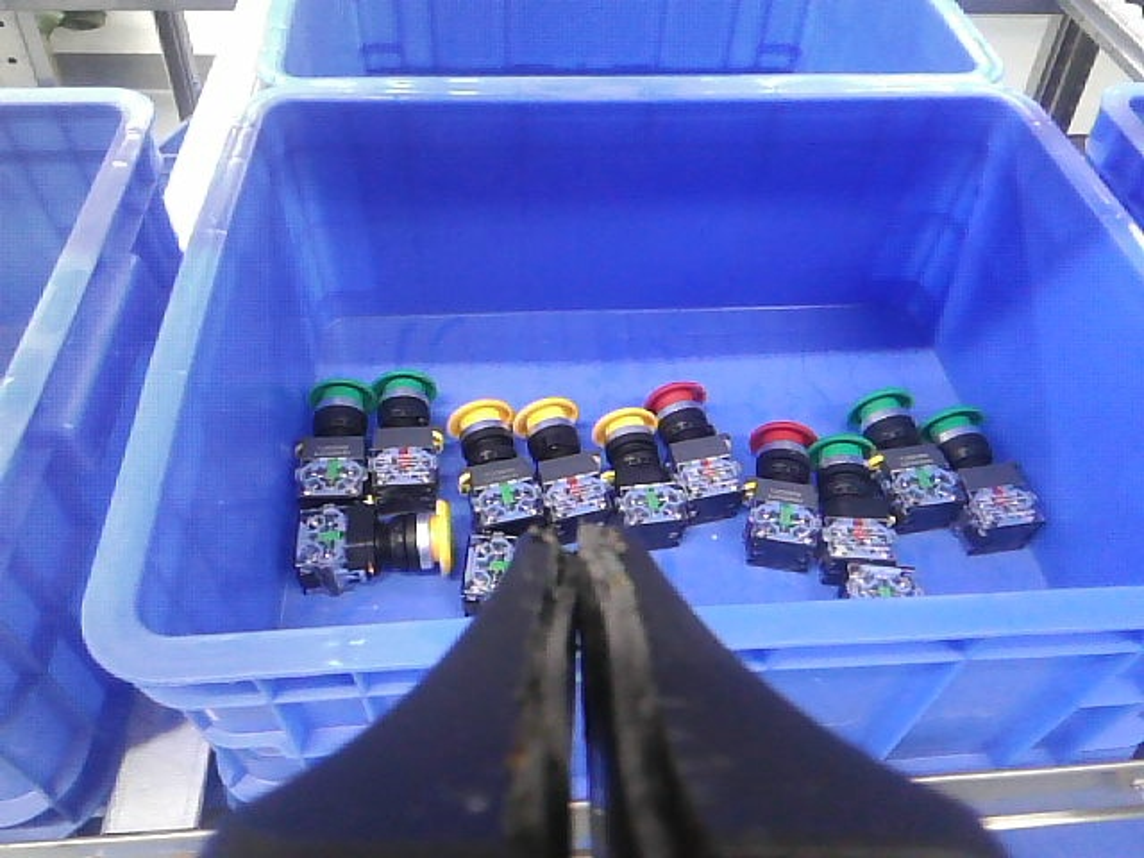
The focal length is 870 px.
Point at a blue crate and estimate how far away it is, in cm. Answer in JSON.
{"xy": [90, 254], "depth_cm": 37.3}
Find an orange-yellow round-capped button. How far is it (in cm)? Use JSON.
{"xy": [483, 410], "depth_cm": 48.9}
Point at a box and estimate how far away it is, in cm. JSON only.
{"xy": [315, 36], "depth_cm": 58.0}
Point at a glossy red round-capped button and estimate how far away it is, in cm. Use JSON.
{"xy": [780, 429], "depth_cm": 48.9}
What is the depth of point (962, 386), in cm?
54.2
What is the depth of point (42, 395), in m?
0.33
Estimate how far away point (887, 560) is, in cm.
43.7
